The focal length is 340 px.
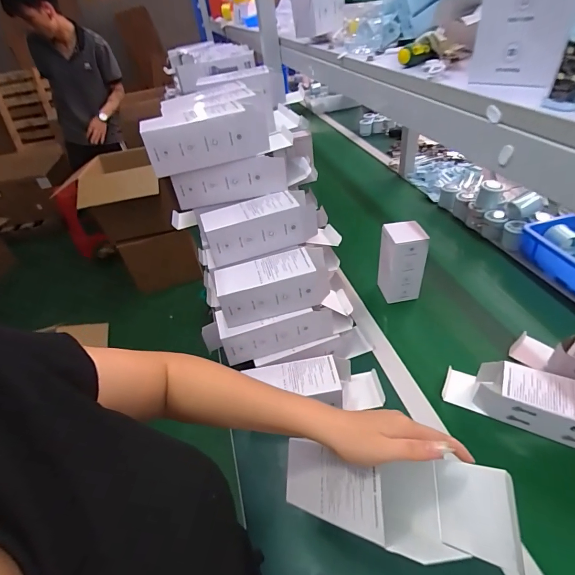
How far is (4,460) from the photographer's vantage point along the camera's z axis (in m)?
0.171

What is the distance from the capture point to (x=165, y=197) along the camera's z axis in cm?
168.8

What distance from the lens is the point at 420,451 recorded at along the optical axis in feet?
0.925

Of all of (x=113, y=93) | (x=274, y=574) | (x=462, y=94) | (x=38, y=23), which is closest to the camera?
(x=462, y=94)

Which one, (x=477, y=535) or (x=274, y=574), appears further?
(x=274, y=574)

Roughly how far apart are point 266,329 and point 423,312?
0.460m

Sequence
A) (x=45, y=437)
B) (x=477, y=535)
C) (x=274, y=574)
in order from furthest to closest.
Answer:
1. (x=274, y=574)
2. (x=477, y=535)
3. (x=45, y=437)

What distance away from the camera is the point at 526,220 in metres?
0.862

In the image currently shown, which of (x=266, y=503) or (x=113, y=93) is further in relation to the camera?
(x=113, y=93)

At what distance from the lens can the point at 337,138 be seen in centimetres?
174.1

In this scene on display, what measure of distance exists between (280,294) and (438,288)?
1.523 ft

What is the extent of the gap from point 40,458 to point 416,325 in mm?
814

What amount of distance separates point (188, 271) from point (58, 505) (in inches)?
73.61

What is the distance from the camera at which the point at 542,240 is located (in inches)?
31.08

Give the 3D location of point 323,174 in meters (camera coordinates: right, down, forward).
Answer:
(0.158, -0.497, 1.510)

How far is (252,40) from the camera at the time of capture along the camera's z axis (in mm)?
1262

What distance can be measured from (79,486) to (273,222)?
0.453 metres

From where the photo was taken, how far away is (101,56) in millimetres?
1961

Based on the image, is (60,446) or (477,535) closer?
(60,446)

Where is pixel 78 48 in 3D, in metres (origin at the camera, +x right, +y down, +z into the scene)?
(-1.181, -1.348, 1.946)

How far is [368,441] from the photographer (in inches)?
11.79

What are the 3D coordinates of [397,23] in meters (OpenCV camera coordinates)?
(0.181, -0.437, 0.570)
